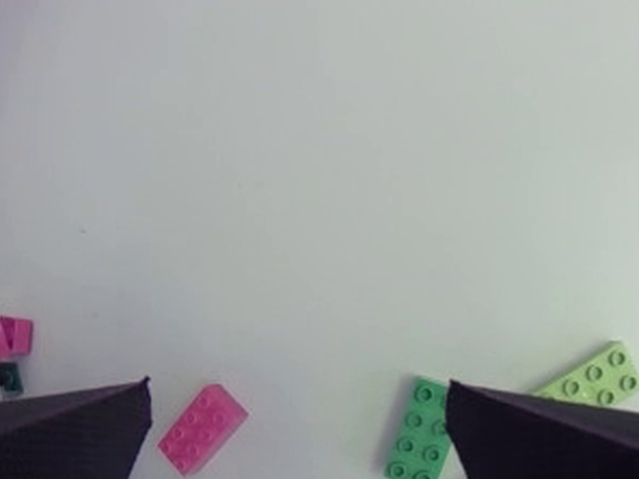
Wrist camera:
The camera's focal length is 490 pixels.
Checking: how far is the spot at pixel (497, 171) from the spot at pixel (570, 221)?
[a] 39 millimetres
[b] 80 millimetres
[c] 56 millimetres
=> c
Work out how far the spot at pixel (583, 456) is from the camera's viewpoint.
[a] 15 millimetres
[b] 61 millimetres
[c] 30 millimetres
[d] 7 millimetres
=> b
how far away is the spot at pixel (374, 385) from the camera in this shot
[a] 72 millimetres
[b] 293 millimetres
[c] 145 millimetres
=> b
Tell me the distance between the spot at pixel (374, 385) and the spot at pixel (620, 100).
[a] 250 millimetres
[b] 432 millimetres
=> a
